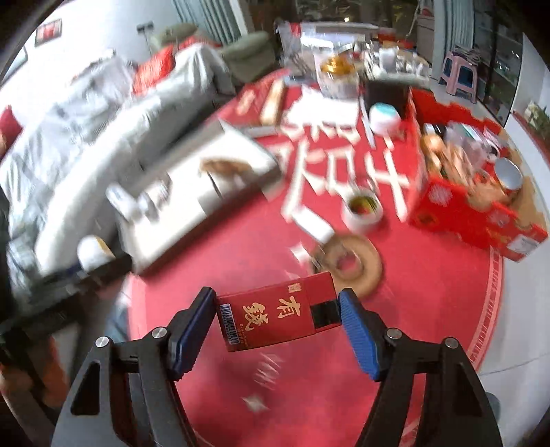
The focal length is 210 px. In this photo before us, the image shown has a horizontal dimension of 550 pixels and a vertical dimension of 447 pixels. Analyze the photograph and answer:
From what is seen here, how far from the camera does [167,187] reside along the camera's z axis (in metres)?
0.36

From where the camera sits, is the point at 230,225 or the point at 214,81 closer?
the point at 230,225

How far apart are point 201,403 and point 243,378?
7.0cm

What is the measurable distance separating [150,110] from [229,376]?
1211 millimetres

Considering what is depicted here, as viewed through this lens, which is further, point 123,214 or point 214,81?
point 214,81

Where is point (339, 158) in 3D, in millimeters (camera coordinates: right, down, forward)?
(105, -130, 332)

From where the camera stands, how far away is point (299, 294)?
10.9 centimetres

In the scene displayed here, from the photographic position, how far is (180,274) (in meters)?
0.28

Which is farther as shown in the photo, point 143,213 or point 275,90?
point 275,90

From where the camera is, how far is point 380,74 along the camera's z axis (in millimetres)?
332

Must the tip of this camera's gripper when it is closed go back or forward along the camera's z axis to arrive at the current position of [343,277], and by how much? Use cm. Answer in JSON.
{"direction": "forward", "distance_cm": 9.6}

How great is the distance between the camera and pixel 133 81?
1020 mm

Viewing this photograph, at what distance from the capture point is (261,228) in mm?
293

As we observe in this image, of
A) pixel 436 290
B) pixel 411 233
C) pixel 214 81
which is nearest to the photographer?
pixel 436 290

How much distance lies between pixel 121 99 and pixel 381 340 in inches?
71.33

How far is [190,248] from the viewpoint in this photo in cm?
30.0

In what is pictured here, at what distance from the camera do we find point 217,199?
282mm

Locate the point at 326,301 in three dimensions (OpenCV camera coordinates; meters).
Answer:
(0.026, 0.036, 0.108)

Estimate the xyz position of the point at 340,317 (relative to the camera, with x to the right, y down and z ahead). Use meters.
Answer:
(0.034, 0.045, 0.106)

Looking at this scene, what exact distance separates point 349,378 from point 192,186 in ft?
1.23

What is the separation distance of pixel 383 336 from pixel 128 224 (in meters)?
0.44

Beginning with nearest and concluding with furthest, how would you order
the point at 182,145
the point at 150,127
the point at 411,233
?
the point at 411,233 < the point at 182,145 < the point at 150,127

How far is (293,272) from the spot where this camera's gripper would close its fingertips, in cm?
12.4

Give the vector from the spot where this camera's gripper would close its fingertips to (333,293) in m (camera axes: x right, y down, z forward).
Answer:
(0.030, -0.005, -0.019)

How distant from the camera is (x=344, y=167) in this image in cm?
32.0

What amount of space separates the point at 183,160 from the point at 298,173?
249 mm

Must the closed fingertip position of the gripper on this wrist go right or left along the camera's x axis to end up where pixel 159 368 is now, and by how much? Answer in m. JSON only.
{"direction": "left", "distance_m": 0.040}
